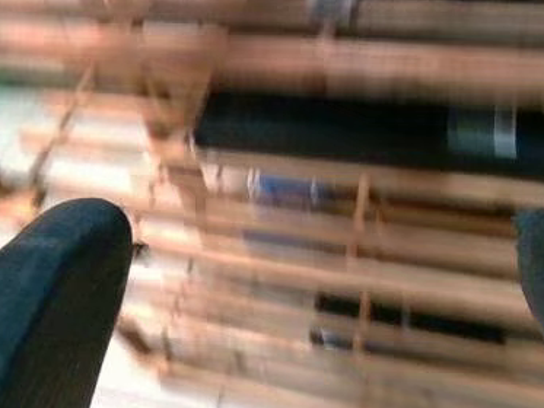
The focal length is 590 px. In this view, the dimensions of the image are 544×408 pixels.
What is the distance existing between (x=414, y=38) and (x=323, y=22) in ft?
0.134

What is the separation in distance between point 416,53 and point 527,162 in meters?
0.170

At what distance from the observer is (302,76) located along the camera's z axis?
252 mm

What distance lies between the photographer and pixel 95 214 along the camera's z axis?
0.088 meters

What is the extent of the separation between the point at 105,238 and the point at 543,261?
6.8 centimetres

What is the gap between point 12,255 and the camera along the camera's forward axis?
0.074m

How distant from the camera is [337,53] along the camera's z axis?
0.793 ft

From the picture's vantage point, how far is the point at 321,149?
40.6 centimetres

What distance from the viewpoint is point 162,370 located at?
0.813 m

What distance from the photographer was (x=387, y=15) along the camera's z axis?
0.826 ft

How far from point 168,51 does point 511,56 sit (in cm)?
14.6

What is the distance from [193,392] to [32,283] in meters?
0.809

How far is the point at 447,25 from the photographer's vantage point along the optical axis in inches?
9.71

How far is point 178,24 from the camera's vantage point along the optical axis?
0.279 meters

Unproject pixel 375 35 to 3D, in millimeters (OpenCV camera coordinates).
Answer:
(45, -74, 255)

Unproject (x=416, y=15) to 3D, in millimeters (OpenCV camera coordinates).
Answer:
(62, -81, 249)

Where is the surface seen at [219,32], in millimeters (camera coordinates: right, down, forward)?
(-25, -81, 276)
